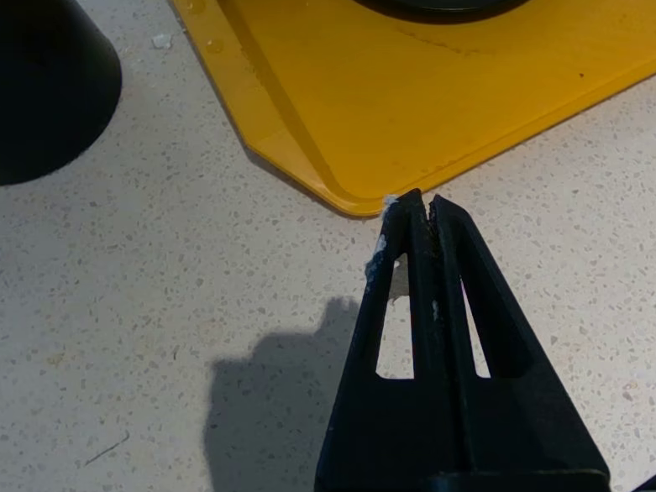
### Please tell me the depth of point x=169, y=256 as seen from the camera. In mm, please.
Point x=169, y=256 sits about 330 mm away.

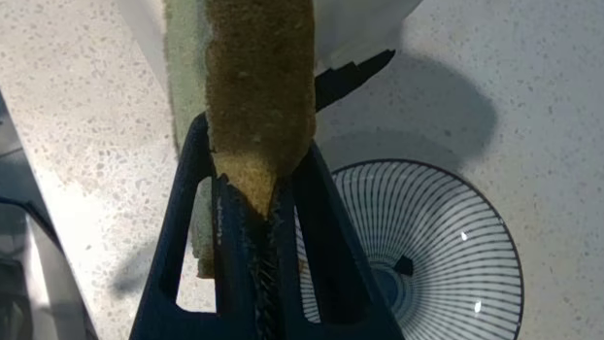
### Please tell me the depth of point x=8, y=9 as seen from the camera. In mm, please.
Point x=8, y=9 sits about 394 mm away.

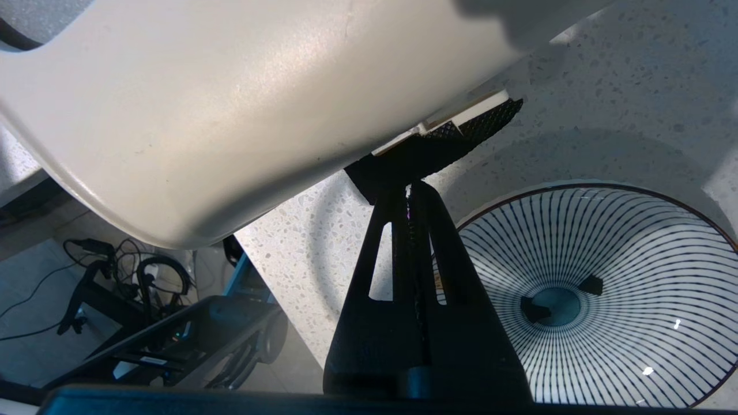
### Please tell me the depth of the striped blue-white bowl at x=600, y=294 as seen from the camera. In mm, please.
The striped blue-white bowl at x=600, y=294 sits about 229 mm away.

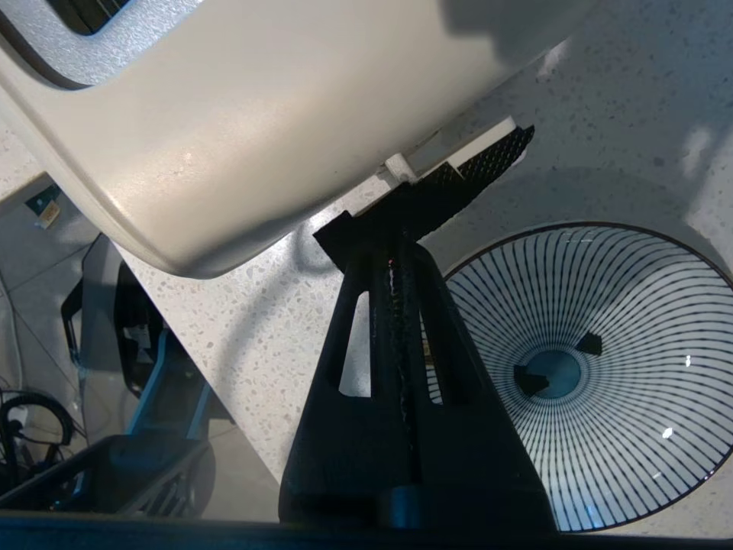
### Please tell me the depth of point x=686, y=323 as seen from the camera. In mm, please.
Point x=686, y=323 sits about 264 mm away.

